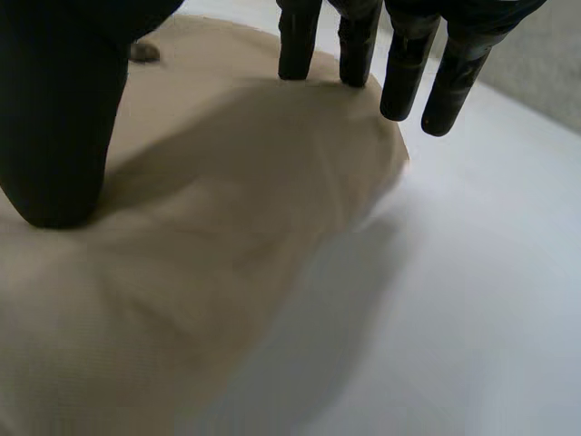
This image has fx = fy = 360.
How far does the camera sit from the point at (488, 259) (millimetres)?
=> about 210 millimetres
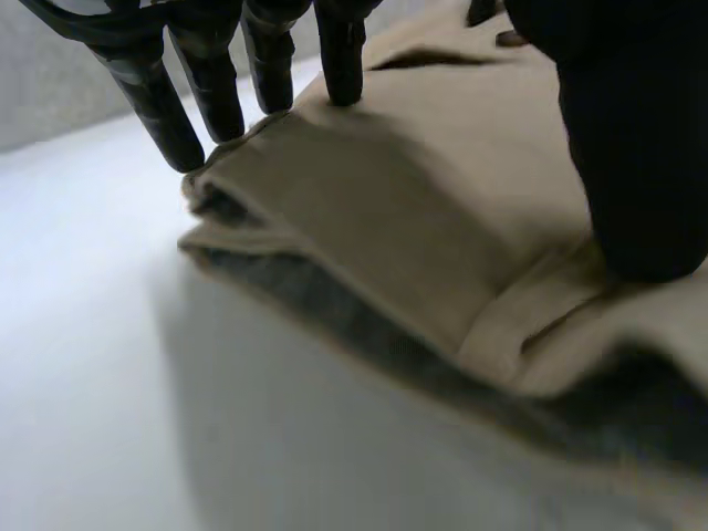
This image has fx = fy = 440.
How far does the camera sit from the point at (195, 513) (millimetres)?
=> about 203 millimetres
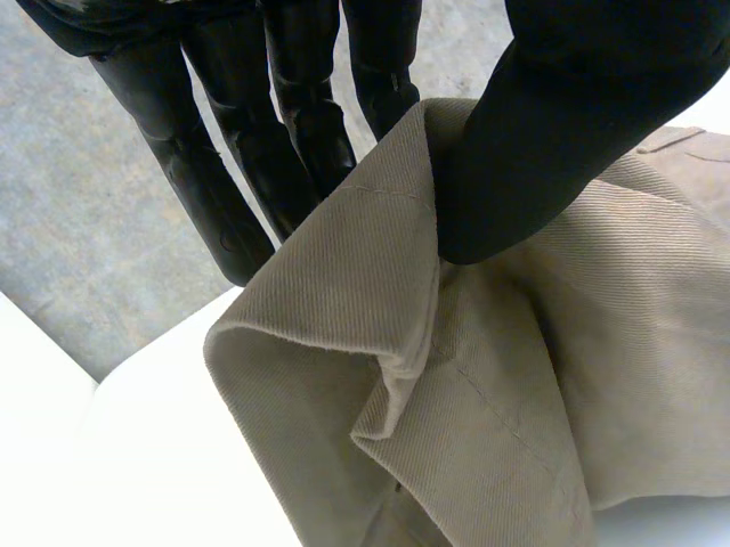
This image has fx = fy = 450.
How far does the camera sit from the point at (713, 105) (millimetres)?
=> about 415 millimetres
